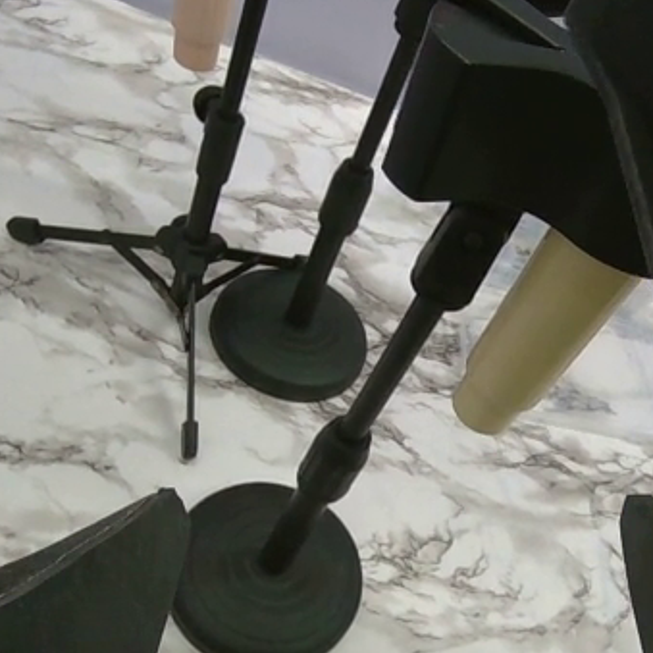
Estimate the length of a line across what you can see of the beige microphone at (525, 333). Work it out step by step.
Real span ≈ 3.0 cm
Opposite edges: (495, 313), (570, 364)
Apparent span = √((570 − 495)² + (364 − 313)²) = 91 px
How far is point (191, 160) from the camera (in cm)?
59.5
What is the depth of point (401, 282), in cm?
61.8
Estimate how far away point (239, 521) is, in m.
0.419
